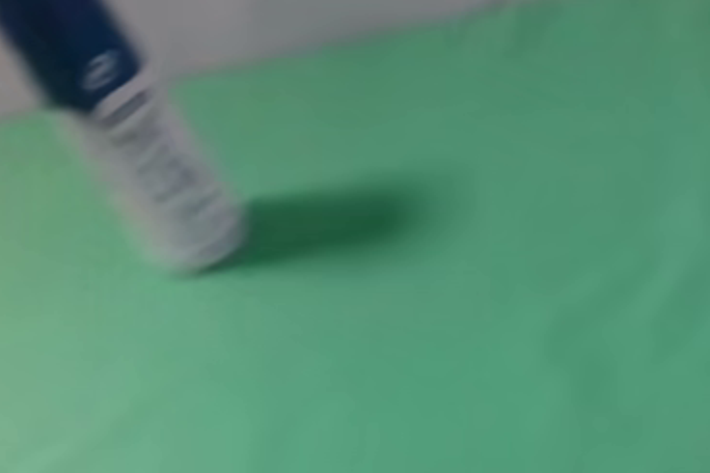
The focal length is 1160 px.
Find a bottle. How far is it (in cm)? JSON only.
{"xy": [116, 118], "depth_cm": 49.9}
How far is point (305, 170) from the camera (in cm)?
60.1
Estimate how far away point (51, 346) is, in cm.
56.6
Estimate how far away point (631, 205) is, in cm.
52.0
